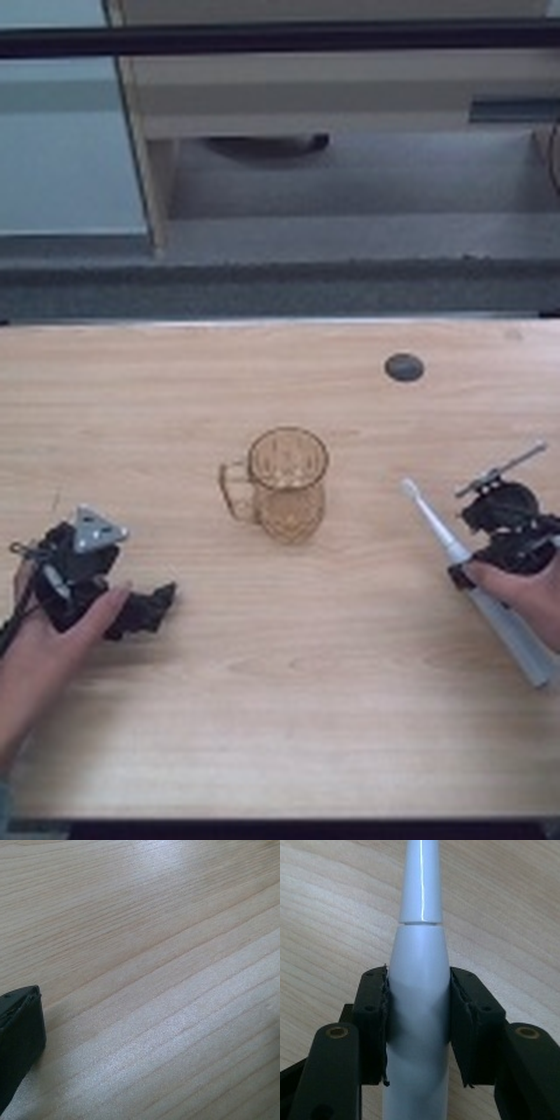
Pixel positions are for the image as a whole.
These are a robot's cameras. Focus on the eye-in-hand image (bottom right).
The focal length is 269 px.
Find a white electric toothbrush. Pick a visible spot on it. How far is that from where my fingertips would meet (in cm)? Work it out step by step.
Where the fingertips would meet: at (415, 987), depth ≈ 11.2 cm
White electric toothbrush: at (417, 947), depth ≈ 8.7 cm
Forward = object depth - fingertip depth = 8.7 - 11.2 = -2.5 cm
Right of the fingertips ≈ -0.1 cm
Down from the fingertips ≈ -1.4 cm
Total distance = √(forward² + right² + down²) = √((-2.5)² + (-0.1)² + (-1.4)²) = 2.9 cm
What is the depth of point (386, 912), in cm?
14.3
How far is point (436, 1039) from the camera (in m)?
0.090
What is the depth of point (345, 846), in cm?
14.8
